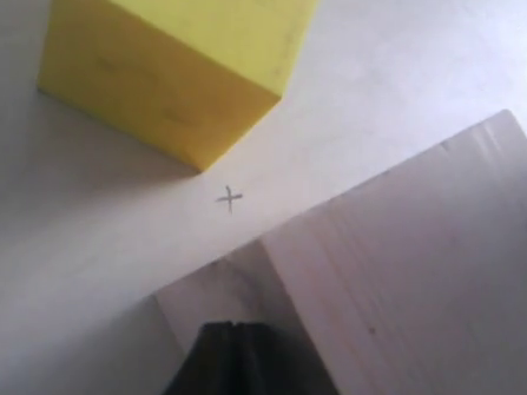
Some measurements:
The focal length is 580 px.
In image space, the end effector points at the yellow cube after moving up.
The approach depth from the fingertips to the yellow cube is about 4 centimetres.
